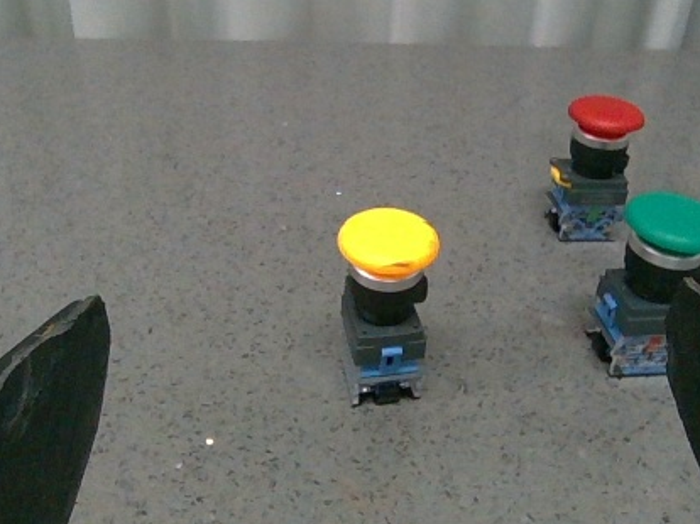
How far is the yellow button at (391, 244) displaced sideways from the gripper fingers? Answer: 0.8 inches right
Would a 9.2 inches advance of the TCP along its approach vector fall short of the yellow button at (391, 244)? (yes/no) Answer: No
